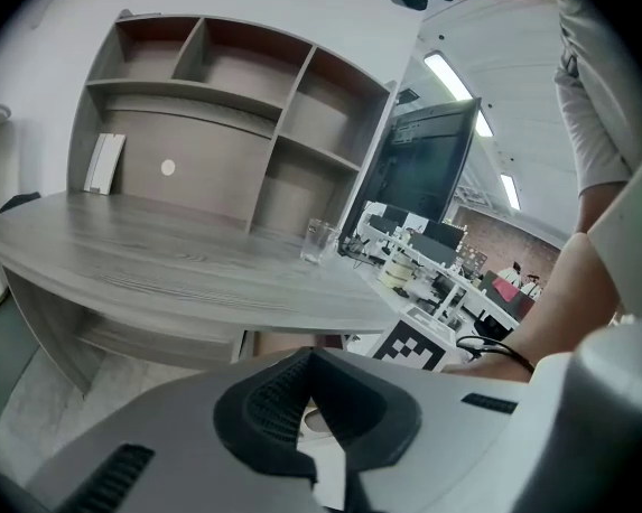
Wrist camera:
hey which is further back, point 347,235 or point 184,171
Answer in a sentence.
My answer is point 347,235.
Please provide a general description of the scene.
A wrist or hand-held camera with a dark gripper at the bottom views a grey wood-grain desk with a shelving hutch, holding a clear glass and a white, panel-like item. To the right, a large dark screen stands in front of a cluttered room with white tables and bright ceiling lights. A person's arm is visible along the right edge.
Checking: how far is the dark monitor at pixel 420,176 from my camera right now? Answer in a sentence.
The dark monitor at pixel 420,176 sits about 800 millimeters away.
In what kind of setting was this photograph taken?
It was taken indoors, in what appears to be an office or laboratory workspace.
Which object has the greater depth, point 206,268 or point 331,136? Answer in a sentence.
Point 331,136 sits farther back.
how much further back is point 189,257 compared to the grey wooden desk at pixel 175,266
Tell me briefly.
By about 35 millimeters.
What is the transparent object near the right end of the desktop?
A clear drinking glass
